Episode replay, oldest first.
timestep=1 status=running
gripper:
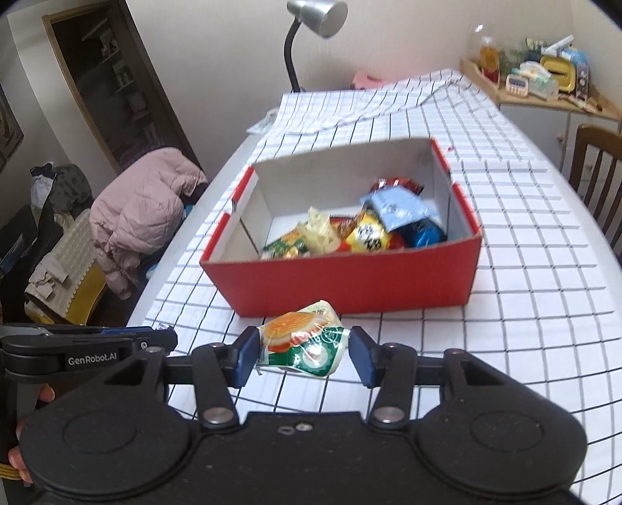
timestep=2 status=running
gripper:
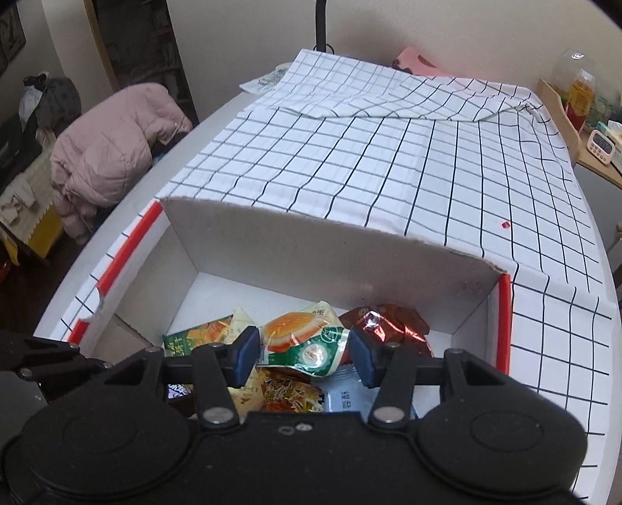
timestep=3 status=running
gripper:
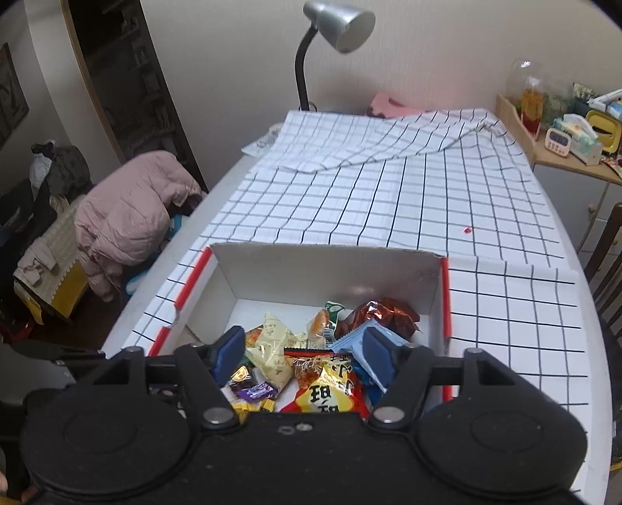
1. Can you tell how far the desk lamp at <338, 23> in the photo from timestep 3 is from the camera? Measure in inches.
~19.2in
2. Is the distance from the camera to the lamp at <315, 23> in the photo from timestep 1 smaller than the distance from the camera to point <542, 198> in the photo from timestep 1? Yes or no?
No
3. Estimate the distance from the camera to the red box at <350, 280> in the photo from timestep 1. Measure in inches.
~10.8in
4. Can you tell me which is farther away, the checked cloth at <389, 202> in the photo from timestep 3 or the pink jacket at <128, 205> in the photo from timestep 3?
The pink jacket
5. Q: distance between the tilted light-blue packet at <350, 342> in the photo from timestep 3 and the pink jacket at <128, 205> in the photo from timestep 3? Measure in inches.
~38.0in
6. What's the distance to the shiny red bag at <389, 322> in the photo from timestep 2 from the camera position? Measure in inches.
~7.8in
